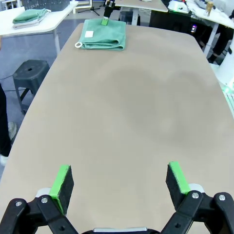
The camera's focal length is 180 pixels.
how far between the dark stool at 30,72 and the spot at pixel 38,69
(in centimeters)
6.9 cm.

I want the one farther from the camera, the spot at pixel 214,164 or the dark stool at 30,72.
The dark stool at 30,72.

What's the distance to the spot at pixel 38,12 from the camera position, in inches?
34.1 in.

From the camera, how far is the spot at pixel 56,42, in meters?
1.109 m.

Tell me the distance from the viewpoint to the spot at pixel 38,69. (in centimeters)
128.1 cm.

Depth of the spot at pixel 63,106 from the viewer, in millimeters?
454 mm.

